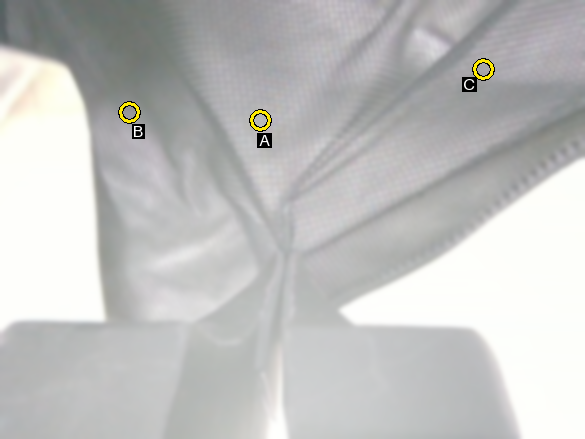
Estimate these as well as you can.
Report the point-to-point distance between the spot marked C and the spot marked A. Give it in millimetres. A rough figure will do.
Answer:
107
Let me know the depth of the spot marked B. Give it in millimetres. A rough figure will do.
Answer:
187
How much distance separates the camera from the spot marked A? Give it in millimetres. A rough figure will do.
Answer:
177
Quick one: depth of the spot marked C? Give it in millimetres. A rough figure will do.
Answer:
167
